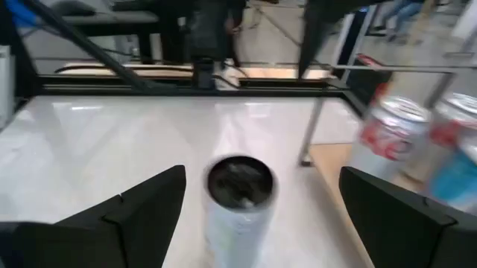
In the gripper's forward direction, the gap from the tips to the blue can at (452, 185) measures 8.9 cm.
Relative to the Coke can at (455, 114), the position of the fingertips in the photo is lower.
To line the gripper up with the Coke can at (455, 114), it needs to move 25.3 cm right.
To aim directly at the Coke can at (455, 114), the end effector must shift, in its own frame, down.
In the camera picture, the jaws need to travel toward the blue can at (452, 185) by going down.
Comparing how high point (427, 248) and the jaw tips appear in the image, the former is lower.
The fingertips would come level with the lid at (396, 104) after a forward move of 18.1 cm.
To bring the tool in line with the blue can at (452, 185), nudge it right.
